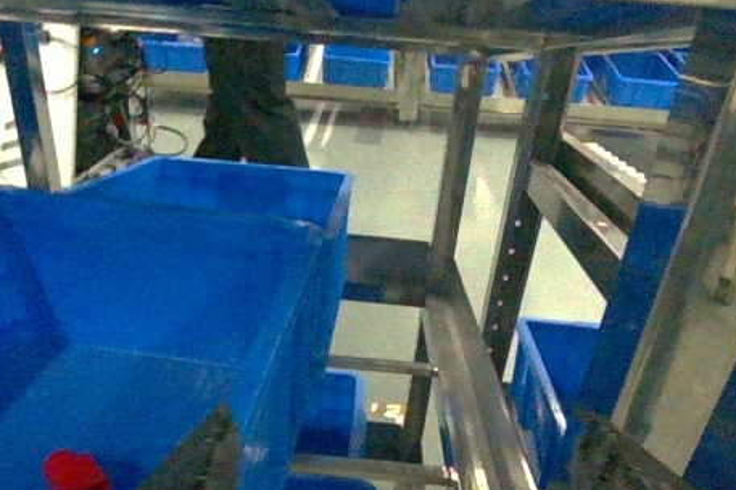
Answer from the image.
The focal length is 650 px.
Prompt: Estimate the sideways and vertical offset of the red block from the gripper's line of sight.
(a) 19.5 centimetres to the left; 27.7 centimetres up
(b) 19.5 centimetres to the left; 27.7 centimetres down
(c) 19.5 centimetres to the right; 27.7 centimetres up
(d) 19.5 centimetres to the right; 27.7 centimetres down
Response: (b) 19.5 centimetres to the left; 27.7 centimetres down

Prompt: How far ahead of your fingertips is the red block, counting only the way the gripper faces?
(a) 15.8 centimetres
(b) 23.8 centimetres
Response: (b) 23.8 centimetres

